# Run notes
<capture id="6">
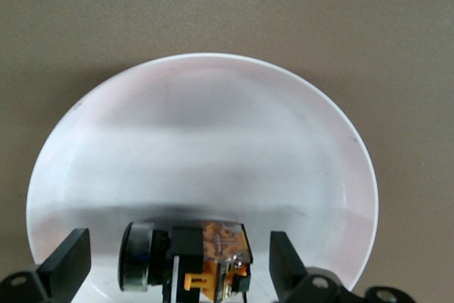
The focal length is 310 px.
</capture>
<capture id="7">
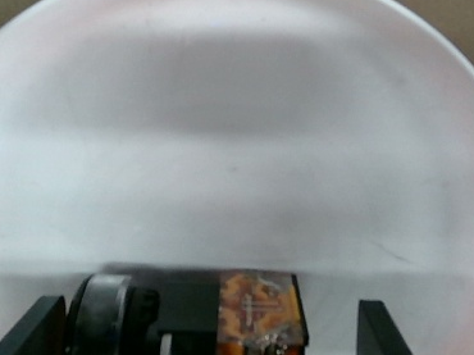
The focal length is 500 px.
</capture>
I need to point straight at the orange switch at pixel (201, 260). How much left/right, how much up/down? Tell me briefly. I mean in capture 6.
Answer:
The offset is 1.0 cm to the right and 0.4 cm down.
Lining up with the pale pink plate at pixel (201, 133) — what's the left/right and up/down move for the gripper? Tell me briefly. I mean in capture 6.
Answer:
Correction is 1.0 cm to the right and 5.6 cm up.
